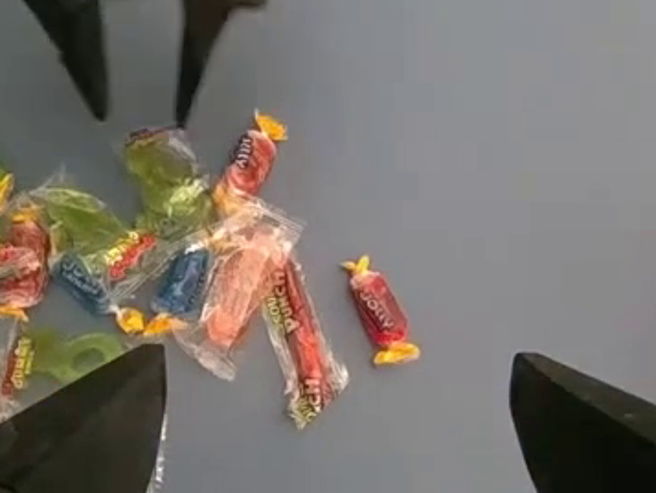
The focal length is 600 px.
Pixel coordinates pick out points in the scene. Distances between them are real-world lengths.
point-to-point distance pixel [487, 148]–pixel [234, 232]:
14.3 cm
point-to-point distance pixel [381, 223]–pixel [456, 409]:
9.3 cm
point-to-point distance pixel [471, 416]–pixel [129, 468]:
21.2 cm
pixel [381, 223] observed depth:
29.0 cm
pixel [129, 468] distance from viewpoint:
8.4 cm
